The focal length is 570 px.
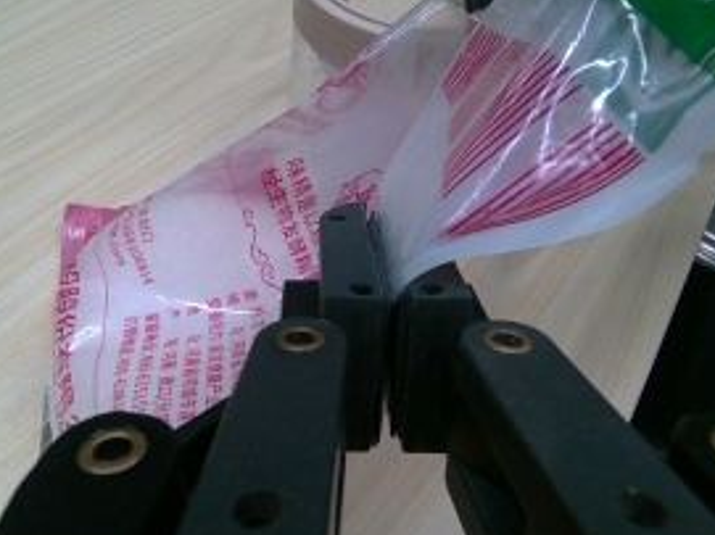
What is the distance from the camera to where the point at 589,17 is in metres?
0.090

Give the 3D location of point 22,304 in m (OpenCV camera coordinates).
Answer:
(-0.120, 0.013, 0.200)

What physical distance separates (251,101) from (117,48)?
0.084m

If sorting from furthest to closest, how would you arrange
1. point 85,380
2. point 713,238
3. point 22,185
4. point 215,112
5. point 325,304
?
point 713,238 > point 215,112 > point 22,185 > point 85,380 > point 325,304

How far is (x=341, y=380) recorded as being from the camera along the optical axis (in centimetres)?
6.8

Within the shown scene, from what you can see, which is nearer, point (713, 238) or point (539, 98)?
point (539, 98)

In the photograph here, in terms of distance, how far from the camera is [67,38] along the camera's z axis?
303mm

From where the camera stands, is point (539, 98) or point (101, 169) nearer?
point (539, 98)

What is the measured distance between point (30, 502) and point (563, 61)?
0.092 metres

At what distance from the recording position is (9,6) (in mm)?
314

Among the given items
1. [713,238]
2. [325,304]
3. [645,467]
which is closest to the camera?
[645,467]

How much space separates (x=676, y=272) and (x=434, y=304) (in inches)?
8.66

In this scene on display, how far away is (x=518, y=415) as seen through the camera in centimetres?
6.3

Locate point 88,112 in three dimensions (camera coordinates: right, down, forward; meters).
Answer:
(-0.129, -0.075, 0.268)

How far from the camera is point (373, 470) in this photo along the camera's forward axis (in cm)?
18.5

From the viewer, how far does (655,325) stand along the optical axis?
9.45 inches

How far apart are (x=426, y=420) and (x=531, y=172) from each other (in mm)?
42

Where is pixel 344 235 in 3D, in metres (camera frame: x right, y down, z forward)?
(-0.002, -0.006, 0.102)

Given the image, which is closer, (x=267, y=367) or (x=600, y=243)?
(x=267, y=367)

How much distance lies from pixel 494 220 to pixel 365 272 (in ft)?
0.075

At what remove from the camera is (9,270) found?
20.8cm

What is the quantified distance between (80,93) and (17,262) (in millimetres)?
107

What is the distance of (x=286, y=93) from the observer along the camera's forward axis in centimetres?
29.9
